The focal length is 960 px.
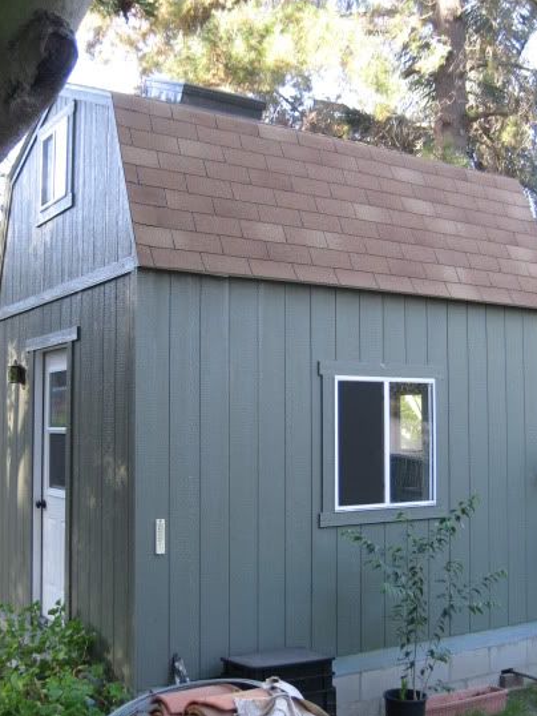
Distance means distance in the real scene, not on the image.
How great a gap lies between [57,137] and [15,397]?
2312 mm

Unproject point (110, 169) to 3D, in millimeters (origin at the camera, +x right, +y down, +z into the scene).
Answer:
(-1098, -1311, 6672)

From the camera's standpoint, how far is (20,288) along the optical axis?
8607 mm

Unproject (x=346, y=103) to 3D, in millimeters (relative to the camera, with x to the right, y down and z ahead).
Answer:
(1308, -4281, 16077)

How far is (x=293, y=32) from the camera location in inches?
558

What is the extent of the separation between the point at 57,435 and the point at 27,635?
1551 mm

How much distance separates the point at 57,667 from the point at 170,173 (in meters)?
3.35

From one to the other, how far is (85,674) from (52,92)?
367 cm

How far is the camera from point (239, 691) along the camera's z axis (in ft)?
16.1

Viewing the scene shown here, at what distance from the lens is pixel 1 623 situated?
7708 millimetres

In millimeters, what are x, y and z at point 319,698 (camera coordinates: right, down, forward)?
(324, 2149, 6046)

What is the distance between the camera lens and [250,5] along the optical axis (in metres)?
14.9

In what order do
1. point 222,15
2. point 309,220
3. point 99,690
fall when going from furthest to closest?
point 222,15
point 309,220
point 99,690

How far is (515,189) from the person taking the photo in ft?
29.1

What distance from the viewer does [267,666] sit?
588 cm

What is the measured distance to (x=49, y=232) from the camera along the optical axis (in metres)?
7.99

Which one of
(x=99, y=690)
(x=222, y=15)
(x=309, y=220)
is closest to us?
(x=99, y=690)

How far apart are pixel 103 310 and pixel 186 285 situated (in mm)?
768

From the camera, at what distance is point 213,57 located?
48.4ft

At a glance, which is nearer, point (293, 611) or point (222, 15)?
point (293, 611)

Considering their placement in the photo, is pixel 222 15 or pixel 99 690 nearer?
pixel 99 690

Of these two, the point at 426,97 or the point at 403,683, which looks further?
the point at 426,97

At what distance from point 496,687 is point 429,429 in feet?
6.78
